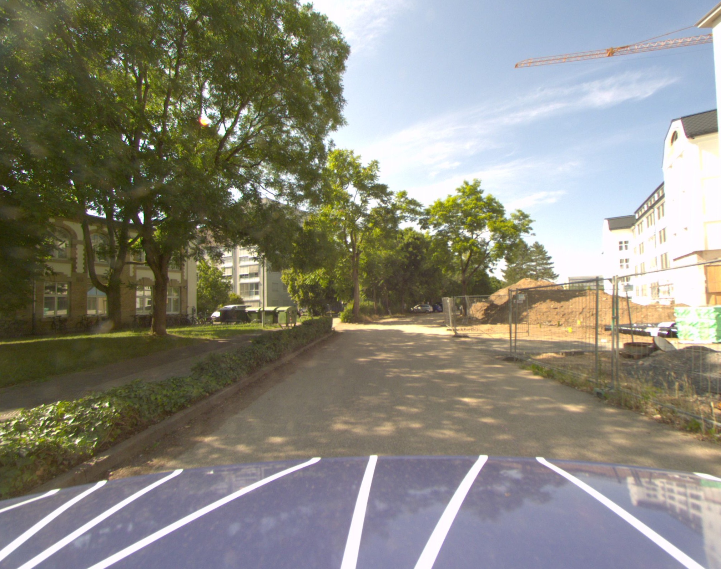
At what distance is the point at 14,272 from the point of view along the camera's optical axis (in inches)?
418

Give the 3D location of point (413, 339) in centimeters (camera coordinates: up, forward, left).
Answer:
(-268, 1558, -265)

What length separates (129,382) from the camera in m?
6.95

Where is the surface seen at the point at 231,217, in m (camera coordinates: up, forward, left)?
(1.52, 7.60, 2.90)

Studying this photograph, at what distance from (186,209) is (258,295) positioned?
51421 millimetres

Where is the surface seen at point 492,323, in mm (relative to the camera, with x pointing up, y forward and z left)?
(-2913, 23850, -10018)

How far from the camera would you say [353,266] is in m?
27.1

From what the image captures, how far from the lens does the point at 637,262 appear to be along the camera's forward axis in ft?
217

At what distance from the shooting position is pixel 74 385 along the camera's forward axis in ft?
22.4

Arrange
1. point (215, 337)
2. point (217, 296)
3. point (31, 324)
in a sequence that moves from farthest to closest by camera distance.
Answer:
point (217, 296)
point (31, 324)
point (215, 337)

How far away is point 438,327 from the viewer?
22.1 meters

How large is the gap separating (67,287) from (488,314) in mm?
31090

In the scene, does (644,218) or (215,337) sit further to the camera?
(644,218)

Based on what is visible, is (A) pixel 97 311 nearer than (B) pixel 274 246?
No

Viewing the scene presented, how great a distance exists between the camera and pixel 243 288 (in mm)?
57604

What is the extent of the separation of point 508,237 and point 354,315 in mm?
13164

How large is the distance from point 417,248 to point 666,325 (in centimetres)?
2623

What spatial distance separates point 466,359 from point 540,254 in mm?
78989

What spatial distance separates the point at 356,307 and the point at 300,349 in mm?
16092

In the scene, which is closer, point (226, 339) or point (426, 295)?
point (226, 339)

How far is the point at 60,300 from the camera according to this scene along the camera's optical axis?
2147 centimetres

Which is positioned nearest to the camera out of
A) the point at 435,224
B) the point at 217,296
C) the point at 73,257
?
the point at 73,257

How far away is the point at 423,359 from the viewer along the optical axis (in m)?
10.1
